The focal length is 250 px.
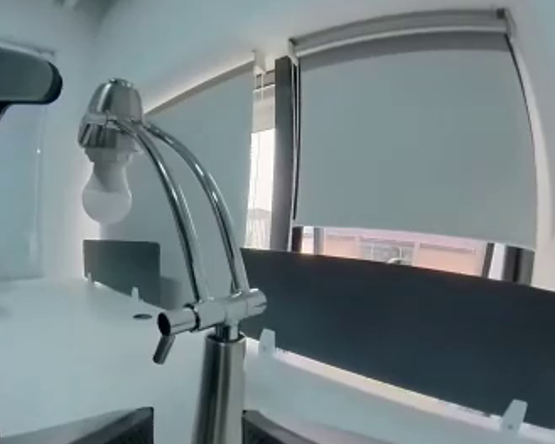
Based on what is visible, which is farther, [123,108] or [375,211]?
[375,211]

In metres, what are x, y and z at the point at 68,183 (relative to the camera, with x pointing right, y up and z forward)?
(-1.360, 0.346, 1.383)

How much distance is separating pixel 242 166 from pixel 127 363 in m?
0.74

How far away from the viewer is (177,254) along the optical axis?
3.427 feet

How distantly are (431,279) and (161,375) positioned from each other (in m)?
0.55

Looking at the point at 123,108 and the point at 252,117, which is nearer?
the point at 123,108

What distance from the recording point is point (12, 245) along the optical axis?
1.04 meters

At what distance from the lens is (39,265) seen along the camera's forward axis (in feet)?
3.84

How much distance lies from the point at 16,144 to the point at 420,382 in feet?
7.11

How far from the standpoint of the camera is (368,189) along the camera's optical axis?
788mm

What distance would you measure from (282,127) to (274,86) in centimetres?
18.8

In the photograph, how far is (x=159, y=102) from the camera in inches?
48.14

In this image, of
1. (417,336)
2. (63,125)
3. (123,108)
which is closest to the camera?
(123,108)

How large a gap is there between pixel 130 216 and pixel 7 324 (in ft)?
2.92

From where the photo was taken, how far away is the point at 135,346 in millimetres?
505

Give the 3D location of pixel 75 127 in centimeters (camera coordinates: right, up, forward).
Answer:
(-132.0, 74.8, 143.0)

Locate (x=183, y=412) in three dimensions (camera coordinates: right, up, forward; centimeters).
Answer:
(-13.4, -29.3, 30.2)

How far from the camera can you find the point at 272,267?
61.3 cm

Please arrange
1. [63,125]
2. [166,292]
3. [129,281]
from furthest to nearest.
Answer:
1. [63,125]
2. [166,292]
3. [129,281]

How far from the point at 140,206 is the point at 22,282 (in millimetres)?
865

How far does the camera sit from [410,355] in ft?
1.46

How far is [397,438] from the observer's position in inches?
12.61

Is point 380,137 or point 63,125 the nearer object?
point 380,137
